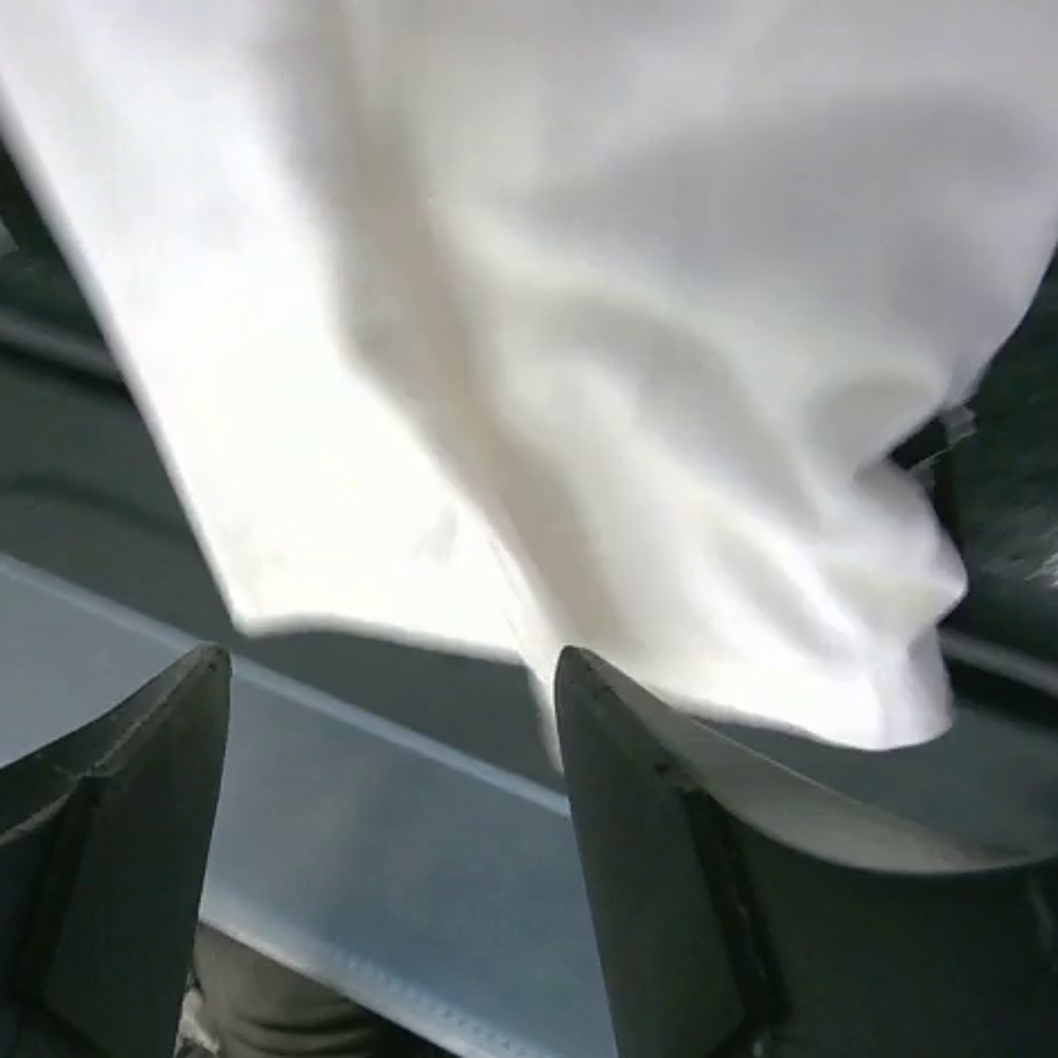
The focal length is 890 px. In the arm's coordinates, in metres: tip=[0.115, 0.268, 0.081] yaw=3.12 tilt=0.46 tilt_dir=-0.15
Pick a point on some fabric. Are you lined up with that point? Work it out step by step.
Fabric: at (531, 321)
Going straight down, the gripper lands at: (548, 408)
Offset right in the picture ≈ -0.005 m
Offset up in the picture ≈ 0.022 m
Picture right, in the arm's axes = (cos(yaw), sin(yaw)) = (cos(3.12), sin(3.12)) = (-1.000, 0.022)
Picture up, in the arm's axes = (-sin(yaw), cos(yaw)) = (-0.022, -1.000)
Move = offset right * picture right + offset up * picture up = -0.005 * (-1.000, 0.022) + 0.022 * (-0.022, -1.000) = (0.005, -0.022) m
Target = tip + move = (0.115, 0.268) + (0.005, -0.022) = (0.120, 0.246) m
Length of the move = sqrt(0.005^2 + (-0.022)^2) = 0.023 m
Lined up (within 0.02 m)? 0.023 >= 0.02, so no
